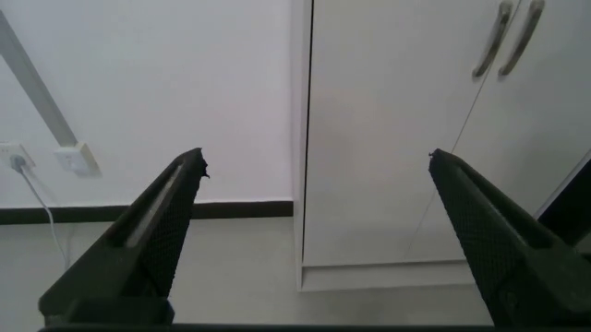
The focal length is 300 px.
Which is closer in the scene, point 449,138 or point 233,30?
point 449,138

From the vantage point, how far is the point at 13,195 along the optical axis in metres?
0.74

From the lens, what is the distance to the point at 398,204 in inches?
19.60

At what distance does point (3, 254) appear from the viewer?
29.25 inches

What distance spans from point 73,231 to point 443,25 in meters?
0.94

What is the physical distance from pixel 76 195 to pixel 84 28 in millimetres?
439

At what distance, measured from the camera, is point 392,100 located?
0.36m

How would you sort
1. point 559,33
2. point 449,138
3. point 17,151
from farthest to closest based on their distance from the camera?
point 17,151, point 449,138, point 559,33

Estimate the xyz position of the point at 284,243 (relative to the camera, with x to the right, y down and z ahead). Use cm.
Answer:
(-2.4, 19.3, 78.7)

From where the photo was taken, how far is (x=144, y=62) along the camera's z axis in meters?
0.55

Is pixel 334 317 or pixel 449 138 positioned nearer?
pixel 449 138

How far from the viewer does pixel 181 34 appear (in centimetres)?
52.5

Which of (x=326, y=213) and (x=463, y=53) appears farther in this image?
(x=326, y=213)

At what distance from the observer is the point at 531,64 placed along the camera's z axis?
1.133 feet

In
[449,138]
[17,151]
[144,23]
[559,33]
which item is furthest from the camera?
[17,151]

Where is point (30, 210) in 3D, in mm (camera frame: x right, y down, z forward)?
(-685, 105, 769)

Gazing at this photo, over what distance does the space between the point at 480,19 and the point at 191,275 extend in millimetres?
733

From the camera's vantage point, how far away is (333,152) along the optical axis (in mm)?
408

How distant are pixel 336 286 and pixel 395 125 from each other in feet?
1.51

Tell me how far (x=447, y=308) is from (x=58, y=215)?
1.01m

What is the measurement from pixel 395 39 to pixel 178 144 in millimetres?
520

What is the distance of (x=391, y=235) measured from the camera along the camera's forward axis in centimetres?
56.0

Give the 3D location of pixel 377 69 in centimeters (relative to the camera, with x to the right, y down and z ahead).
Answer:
(9.3, -11.3, 33.3)
